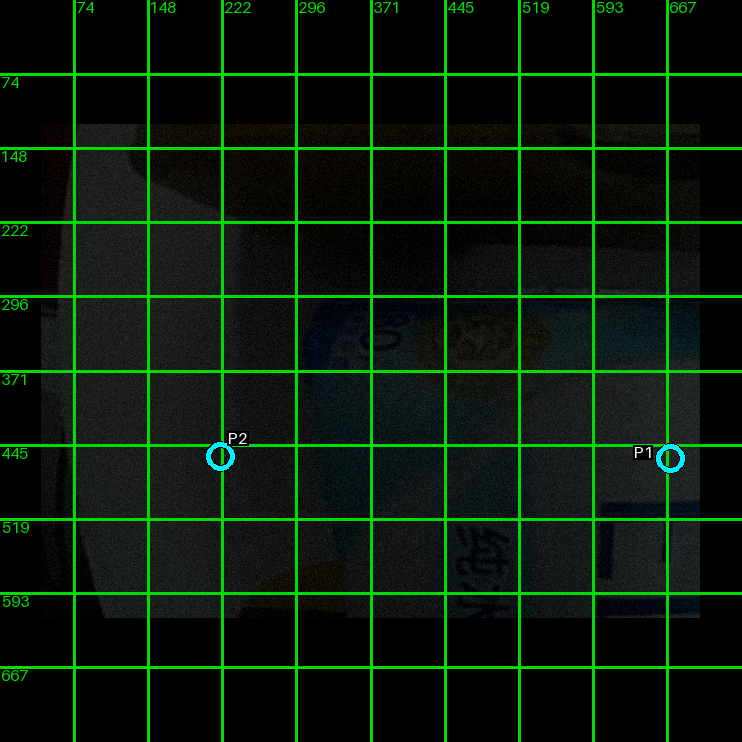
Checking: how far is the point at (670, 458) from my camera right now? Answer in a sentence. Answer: The camera is separated from the point at (670, 458) by 55 mm.
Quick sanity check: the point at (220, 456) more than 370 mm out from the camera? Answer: no
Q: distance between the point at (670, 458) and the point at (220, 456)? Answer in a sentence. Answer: In the real scene, the point at (670, 458) and the point at (220, 456) are separated by 145 mm, point to point.
